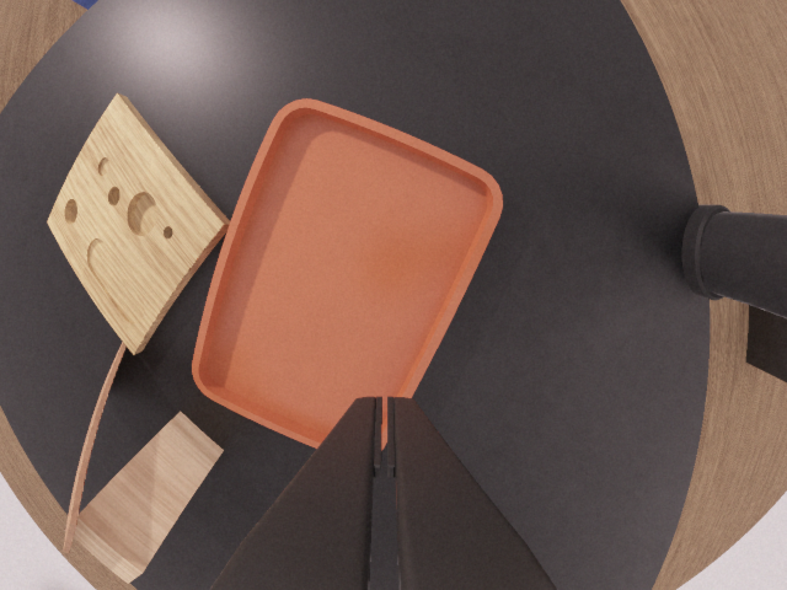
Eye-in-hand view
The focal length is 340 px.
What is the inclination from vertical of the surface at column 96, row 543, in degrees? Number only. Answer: 89
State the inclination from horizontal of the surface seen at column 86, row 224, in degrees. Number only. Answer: 0
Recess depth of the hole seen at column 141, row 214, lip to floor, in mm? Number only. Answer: 10
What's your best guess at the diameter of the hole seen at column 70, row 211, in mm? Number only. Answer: 24
